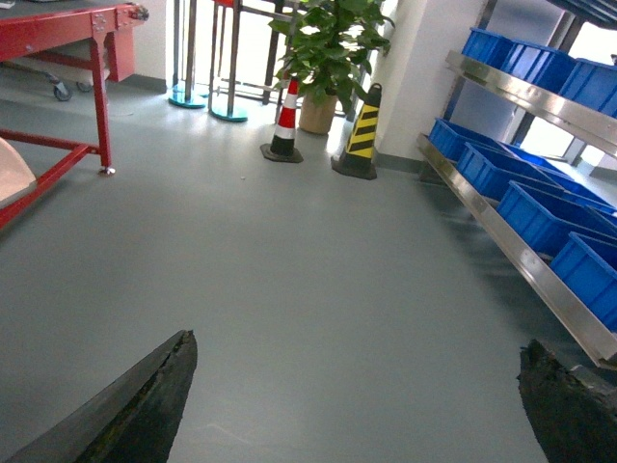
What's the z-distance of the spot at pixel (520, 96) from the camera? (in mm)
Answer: approx. 1890 millimeters
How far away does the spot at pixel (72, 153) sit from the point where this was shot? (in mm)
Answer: approx. 2003 millimeters
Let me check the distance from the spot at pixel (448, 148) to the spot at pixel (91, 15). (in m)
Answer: approx. 2.060 meters
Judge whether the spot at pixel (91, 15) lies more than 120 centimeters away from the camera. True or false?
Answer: true
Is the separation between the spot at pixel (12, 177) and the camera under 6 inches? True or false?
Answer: false
